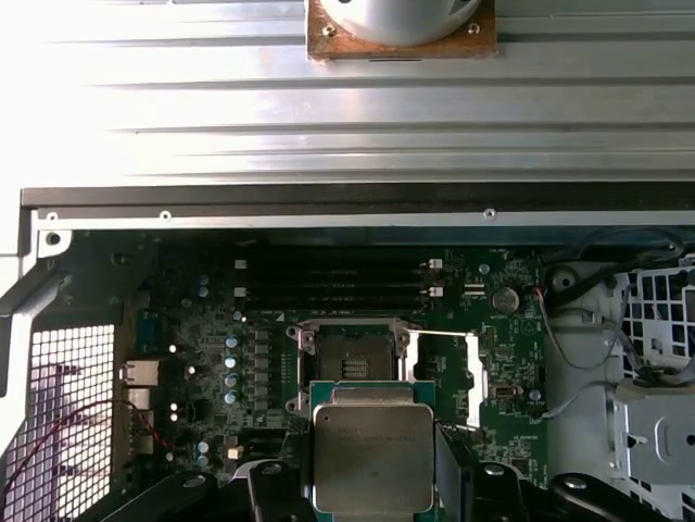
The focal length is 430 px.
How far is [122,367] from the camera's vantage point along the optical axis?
297 millimetres

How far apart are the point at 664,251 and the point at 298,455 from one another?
26.8 centimetres

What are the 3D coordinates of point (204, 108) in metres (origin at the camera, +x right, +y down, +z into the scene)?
(-0.120, -0.132, 0.358)

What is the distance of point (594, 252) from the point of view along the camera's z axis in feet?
1.12

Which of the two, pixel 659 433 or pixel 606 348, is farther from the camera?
pixel 606 348

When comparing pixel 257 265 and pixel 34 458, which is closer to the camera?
pixel 34 458

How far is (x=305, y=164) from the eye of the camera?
35.2cm

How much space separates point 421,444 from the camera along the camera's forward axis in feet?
0.47

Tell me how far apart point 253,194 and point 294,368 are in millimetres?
177

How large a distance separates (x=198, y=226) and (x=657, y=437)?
266 mm

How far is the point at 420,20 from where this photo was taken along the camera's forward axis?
1.073 ft

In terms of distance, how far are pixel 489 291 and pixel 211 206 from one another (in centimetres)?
22.3

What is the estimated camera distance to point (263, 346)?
0.32 m

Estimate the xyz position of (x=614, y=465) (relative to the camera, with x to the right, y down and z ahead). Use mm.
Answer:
(203, 152, 323)

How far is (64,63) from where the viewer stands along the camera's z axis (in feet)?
1.20

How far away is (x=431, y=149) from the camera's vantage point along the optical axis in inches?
13.76

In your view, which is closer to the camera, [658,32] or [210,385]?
[210,385]

